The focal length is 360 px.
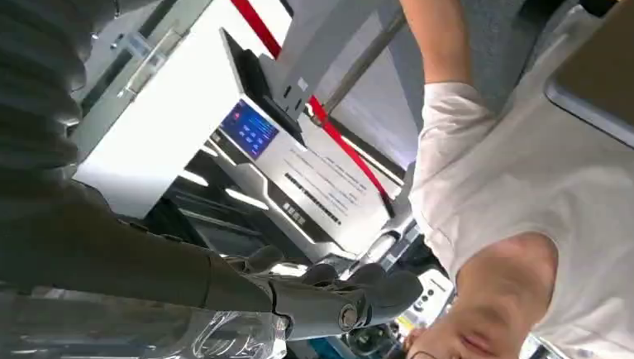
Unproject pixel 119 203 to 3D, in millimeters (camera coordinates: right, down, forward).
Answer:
(-1974, 244, 3579)

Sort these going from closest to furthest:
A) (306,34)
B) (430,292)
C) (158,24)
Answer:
(306,34) → (430,292) → (158,24)

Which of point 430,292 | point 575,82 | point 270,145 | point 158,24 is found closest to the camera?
point 575,82

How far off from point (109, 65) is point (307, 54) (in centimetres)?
281.6

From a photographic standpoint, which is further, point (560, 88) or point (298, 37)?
point (298, 37)

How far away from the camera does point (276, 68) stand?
1316 mm

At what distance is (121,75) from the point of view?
3.17m

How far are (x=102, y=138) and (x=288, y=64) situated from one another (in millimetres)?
2453

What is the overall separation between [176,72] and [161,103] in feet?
1.05

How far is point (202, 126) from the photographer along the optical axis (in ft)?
12.30

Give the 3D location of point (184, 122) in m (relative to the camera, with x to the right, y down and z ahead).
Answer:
(-1.308, -0.560, 3.549)

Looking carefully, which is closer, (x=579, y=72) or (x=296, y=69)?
(x=579, y=72)

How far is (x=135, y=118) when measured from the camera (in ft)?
10.30

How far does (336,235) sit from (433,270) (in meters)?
5.75

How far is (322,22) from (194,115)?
2608 millimetres

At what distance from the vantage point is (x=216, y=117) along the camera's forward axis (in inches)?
149.73

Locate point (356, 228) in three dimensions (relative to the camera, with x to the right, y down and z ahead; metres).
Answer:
(0.817, 1.017, 7.393)

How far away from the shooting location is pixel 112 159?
3.23 metres

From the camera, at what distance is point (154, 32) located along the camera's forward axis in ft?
10.41

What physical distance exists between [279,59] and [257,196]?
22.639 feet

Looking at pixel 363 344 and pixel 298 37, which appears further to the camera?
pixel 363 344

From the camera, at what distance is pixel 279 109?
4.375ft

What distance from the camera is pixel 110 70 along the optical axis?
3295 millimetres
